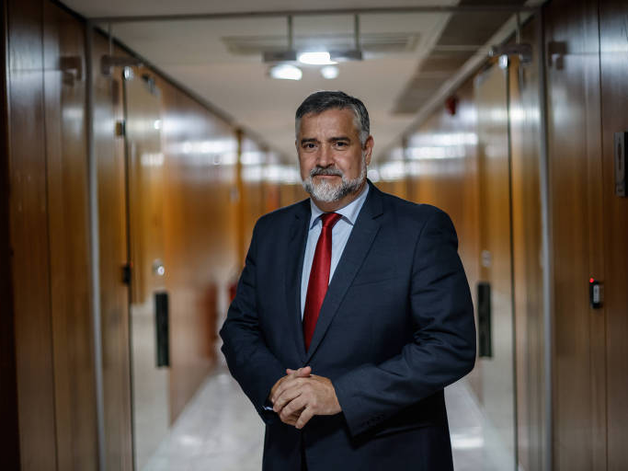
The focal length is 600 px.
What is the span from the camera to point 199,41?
336 centimetres

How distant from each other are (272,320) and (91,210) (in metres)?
1.73

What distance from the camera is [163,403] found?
13.3 ft

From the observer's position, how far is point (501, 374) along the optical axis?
3.87 m

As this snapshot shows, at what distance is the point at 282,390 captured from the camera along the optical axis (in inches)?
60.5

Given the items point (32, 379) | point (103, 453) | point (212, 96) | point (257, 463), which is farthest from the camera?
point (212, 96)

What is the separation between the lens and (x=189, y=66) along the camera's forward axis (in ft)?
13.3

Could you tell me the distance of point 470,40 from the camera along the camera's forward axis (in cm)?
324

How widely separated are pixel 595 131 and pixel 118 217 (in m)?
2.46

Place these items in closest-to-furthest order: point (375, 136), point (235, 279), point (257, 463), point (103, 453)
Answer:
point (375, 136) < point (103, 453) < point (257, 463) < point (235, 279)

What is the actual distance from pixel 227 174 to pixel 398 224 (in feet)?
16.2

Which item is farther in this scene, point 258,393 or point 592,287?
point 592,287

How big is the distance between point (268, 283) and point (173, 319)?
3.06 metres

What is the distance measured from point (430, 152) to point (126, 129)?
2.27 m

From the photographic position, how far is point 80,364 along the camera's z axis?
293 centimetres

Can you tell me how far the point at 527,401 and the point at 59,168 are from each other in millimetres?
2696

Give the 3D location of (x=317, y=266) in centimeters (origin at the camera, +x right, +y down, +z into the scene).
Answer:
(1, 9, 173)

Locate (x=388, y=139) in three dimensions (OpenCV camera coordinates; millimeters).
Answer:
(444, -573, 3578)

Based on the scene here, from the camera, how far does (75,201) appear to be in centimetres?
290

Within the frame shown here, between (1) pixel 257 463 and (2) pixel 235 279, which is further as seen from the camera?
(2) pixel 235 279

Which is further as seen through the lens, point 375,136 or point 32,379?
point 32,379

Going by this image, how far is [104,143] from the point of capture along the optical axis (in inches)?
125

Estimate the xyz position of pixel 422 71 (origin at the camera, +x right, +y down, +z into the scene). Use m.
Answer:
(0.72, -1.08, 3.96)
